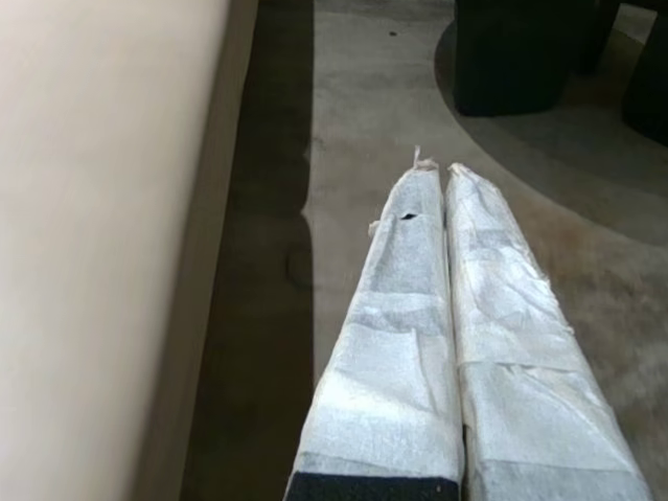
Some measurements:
> How far off is the point at (297, 180) from whoever took this picture? I need it in m. No need to be exact.
Estimated at 1.2 metres.
> Estimate the distance that separates the point at (187, 241) and the point at (501, 139). I need it in m. No need to be exact.
Just about 0.9 metres.
> Tell me the distance between the camera and the point at (501, 139). I need it in m. No need to be exact.
Somewhere near 1.3 metres.
> Straight-line distance, the point at (490, 74) to the point at (297, 180)? I need it in m. No need to be exact.
approx 0.4 metres
> Estimate the camera's range to the point at (490, 74). I need it in m. No need to be exact.
It's roughly 1.3 metres from the lens.
> What is the distance between the camera and the point at (550, 187)? I need it in m. No need to be exact.
1.2 metres or so.
> Tell me the distance from the viewpoint to the point at (456, 78). I need it in m. No need to be exact.
Roughly 1.3 metres from the viewpoint.
> Of the two, the point at (123, 57) and the point at (187, 241), which is closest to the camera?
The closer one is the point at (187, 241).
